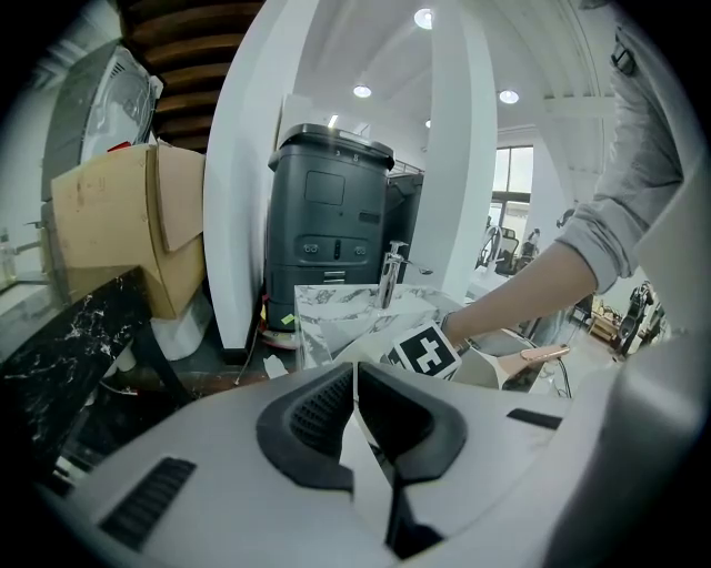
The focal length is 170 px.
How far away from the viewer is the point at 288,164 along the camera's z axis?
1.888ft

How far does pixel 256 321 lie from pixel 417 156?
19.603 ft

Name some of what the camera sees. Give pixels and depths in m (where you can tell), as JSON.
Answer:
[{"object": "cardboard box", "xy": [128, 222]}, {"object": "dark bin", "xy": [328, 222], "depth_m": 0.699}, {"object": "pan", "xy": [489, 374], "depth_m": 0.252}]

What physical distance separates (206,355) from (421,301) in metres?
1.05

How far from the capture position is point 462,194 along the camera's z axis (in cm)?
54.0

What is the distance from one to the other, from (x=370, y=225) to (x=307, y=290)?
1.741 ft

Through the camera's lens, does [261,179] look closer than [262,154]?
No

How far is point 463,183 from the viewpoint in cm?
52.8

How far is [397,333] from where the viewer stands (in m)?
0.46

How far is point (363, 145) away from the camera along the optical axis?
1.956 feet

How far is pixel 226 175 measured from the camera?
42.0 centimetres

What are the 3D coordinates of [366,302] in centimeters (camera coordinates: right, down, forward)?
(2.9, 6.1, 47.0)

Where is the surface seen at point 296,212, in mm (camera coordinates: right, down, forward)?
(-244, -280, 639)

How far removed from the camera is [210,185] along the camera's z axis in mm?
410

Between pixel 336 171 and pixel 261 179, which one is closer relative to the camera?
pixel 336 171

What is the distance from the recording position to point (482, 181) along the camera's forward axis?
0.54m

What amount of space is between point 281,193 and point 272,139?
112.3 cm

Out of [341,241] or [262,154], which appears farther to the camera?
[262,154]
